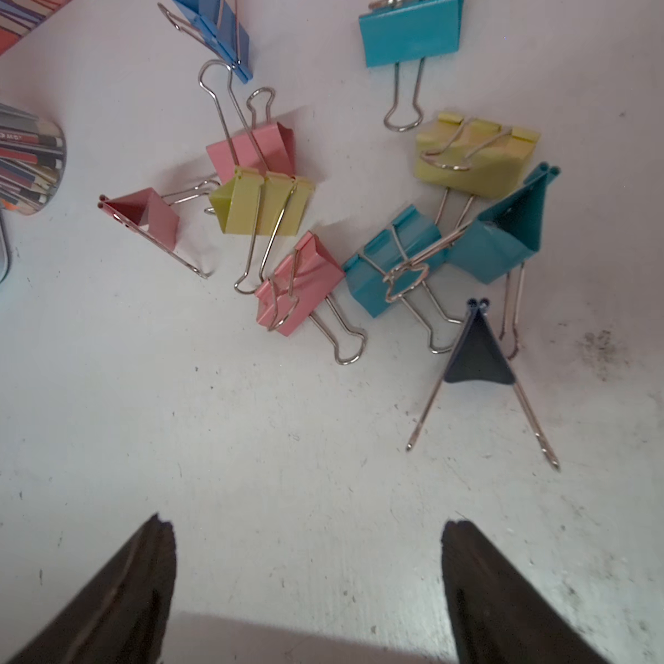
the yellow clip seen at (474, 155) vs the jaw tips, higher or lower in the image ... higher
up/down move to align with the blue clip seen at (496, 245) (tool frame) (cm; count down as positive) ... -5.0
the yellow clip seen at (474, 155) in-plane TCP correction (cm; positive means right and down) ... [+7.4, -7.9]
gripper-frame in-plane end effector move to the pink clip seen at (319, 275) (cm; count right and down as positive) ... [+0.0, -2.4]
